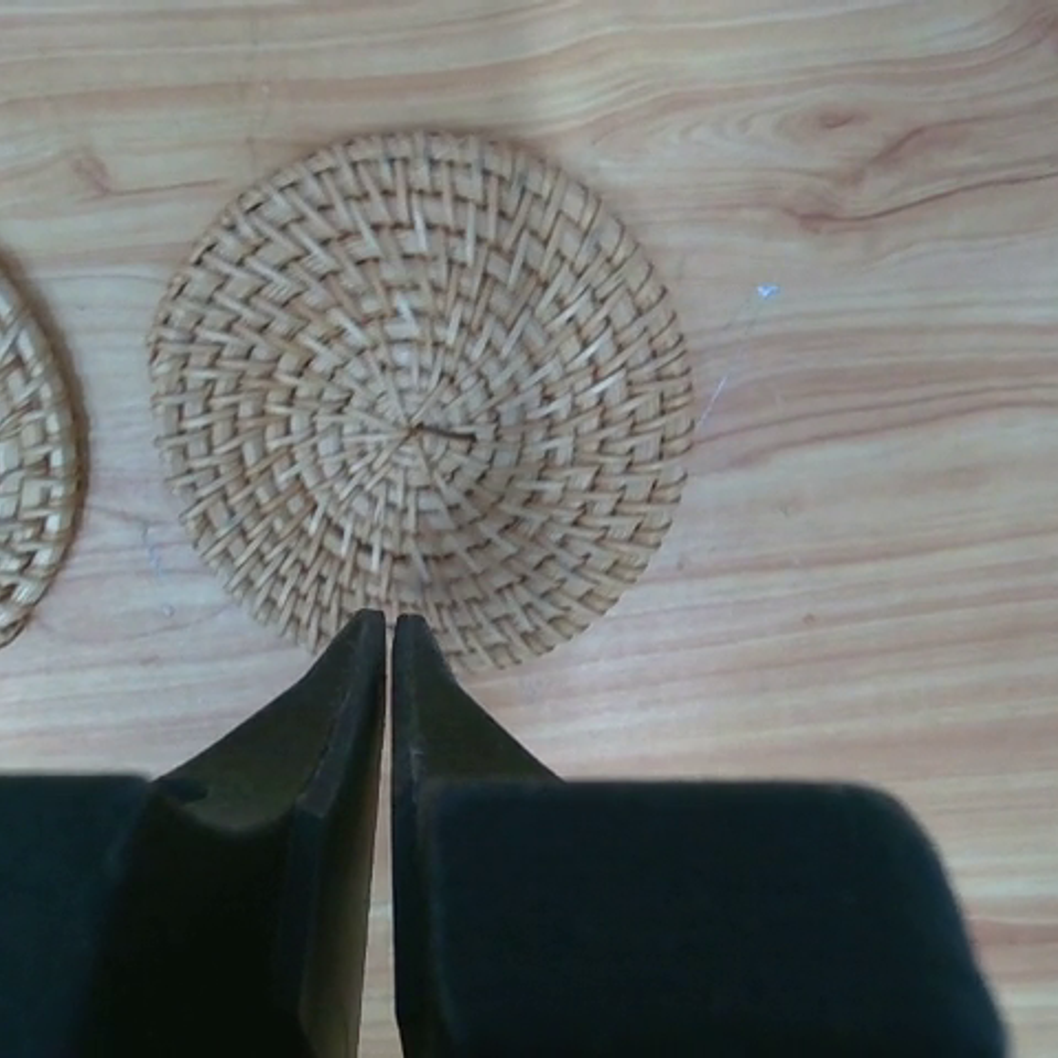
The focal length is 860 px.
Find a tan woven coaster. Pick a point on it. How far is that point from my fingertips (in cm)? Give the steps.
Where the fingertips would meet: at (388, 636), depth ≈ 14.9 cm
Tan woven coaster: at (424, 386), depth ≈ 15.2 cm
Ahead = object depth - fingertip depth = 15.2 - 14.9 = 0.3 cm
Right of the fingertips ≈ 0.6 cm
Down from the fingertips ≈ -4.4 cm
Total distance = √(ahead² + right² + down²) = √(0.3² + 0.6² + (-4.4)²) = 4.5 cm
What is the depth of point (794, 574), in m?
0.166
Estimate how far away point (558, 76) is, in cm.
13.9
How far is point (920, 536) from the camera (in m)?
0.162
